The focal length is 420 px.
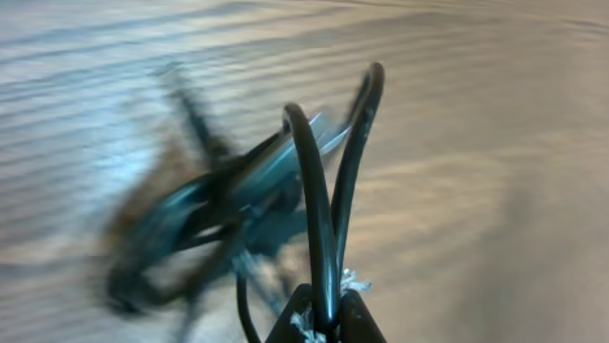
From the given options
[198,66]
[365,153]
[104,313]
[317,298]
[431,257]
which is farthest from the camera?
[431,257]

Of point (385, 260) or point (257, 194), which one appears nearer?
point (257, 194)

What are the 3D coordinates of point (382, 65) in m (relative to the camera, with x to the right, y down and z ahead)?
(0.059, -0.080, 0.312)

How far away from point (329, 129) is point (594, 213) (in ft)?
1.158

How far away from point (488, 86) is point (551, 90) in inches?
3.98

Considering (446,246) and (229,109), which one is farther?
(446,246)

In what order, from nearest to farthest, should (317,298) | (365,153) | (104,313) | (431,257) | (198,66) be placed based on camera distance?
(317,298) < (104,313) < (198,66) < (365,153) < (431,257)

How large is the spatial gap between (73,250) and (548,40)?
0.457 metres

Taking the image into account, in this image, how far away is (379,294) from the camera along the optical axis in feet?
0.998

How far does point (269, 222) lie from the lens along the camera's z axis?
261 millimetres

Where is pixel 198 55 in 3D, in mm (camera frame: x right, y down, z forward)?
(-62, -68, 249)

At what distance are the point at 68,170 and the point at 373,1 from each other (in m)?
0.232

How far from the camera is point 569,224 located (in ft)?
1.389

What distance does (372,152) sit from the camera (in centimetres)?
30.5

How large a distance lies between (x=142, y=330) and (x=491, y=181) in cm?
29.8

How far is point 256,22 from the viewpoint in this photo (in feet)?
0.875

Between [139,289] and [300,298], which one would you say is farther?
[139,289]

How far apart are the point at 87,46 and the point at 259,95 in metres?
0.096

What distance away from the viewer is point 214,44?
0.834 ft

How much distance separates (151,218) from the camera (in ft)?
0.767

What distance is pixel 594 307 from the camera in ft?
1.444

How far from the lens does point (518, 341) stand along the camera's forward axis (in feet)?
1.241

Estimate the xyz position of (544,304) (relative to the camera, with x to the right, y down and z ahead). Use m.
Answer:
(0.235, 0.130, 0.399)
